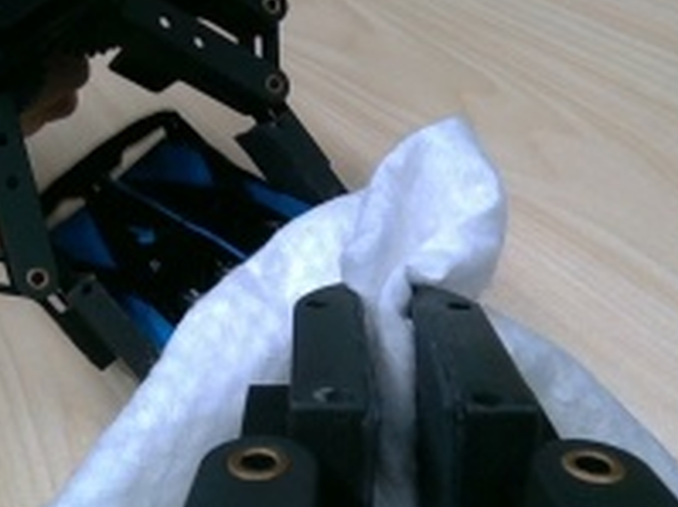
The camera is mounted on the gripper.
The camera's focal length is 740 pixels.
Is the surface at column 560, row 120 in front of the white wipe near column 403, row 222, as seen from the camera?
No.
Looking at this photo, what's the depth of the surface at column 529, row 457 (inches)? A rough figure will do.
3 inches.
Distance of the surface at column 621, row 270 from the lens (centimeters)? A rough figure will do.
22 centimeters.
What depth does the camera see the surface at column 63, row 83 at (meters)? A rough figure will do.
0.21 meters.
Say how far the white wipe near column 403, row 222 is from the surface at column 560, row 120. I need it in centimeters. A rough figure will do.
17 centimeters.
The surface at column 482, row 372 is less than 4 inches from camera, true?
Yes.
